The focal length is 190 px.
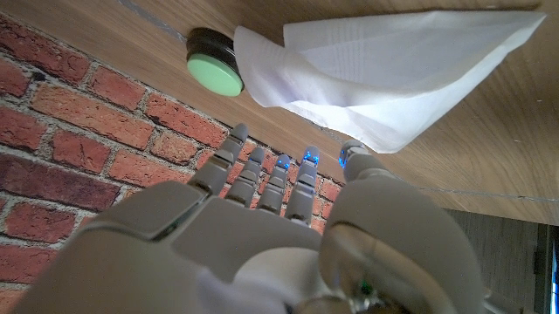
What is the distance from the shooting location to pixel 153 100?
1.476 feet

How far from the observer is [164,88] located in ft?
1.411

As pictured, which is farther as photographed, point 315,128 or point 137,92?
point 137,92

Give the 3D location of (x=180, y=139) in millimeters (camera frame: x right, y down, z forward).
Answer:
(-253, -56, 478)

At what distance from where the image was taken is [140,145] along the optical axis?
43.5 cm

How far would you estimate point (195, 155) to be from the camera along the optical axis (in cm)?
49.7

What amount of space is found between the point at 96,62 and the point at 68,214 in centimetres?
28.6

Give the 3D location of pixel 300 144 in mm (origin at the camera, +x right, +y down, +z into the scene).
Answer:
(46, -46, 499)

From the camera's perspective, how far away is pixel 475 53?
14.7cm

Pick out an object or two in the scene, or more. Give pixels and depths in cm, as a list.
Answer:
- green button [215,73]: 23.9 cm

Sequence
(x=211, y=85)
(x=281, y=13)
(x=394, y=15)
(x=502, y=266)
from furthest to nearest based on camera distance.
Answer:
(x=502, y=266) > (x=211, y=85) > (x=281, y=13) > (x=394, y=15)

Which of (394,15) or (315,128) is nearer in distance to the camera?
(394,15)

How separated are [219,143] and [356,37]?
1.417 ft

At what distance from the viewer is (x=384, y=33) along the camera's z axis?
0.525ft

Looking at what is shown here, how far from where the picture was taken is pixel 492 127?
0.732 feet

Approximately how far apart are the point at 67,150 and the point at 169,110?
0.642 ft

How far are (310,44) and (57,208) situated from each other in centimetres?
52.3

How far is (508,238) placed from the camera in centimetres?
119.5
